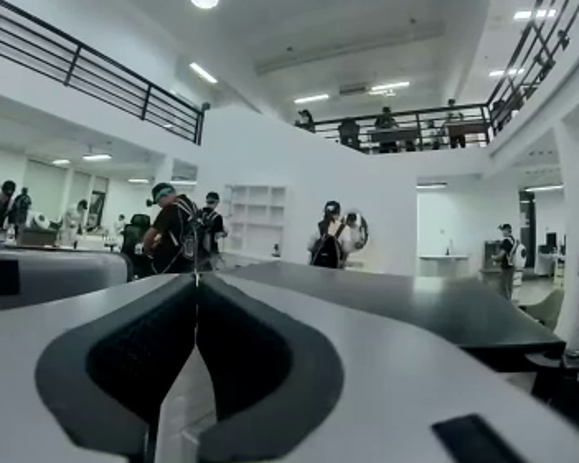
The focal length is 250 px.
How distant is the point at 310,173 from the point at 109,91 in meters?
3.545

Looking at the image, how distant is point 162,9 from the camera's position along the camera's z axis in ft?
9.920

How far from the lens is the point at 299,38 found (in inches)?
185.46

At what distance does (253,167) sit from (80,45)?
3.528 m

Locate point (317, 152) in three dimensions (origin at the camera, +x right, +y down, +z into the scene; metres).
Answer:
(0.478, -1.205, 3.906)

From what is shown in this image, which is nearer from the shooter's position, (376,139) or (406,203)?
(406,203)

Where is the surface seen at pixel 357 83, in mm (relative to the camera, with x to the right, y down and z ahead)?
(2104, -3860, 6295)

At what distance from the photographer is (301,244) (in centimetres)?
386.9

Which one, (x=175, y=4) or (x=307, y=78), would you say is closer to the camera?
(x=175, y=4)

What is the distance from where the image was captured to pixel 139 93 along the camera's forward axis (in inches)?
131.91

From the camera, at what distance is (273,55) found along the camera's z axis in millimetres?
5253

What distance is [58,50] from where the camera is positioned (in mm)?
1777

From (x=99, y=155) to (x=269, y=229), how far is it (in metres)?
3.696

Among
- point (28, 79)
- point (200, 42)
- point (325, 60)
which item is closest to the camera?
point (28, 79)

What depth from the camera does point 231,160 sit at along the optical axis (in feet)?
14.249

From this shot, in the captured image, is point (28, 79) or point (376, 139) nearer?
point (28, 79)

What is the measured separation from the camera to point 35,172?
3.237 metres

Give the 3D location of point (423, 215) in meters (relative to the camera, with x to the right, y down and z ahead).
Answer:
(2.296, -0.183, 4.435)

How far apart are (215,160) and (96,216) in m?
3.163

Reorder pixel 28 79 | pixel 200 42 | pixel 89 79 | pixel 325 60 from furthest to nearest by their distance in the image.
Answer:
pixel 325 60
pixel 200 42
pixel 89 79
pixel 28 79

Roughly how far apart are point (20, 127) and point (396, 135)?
6921 mm

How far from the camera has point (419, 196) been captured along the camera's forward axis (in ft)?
13.205

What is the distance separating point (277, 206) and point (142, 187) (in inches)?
133.43
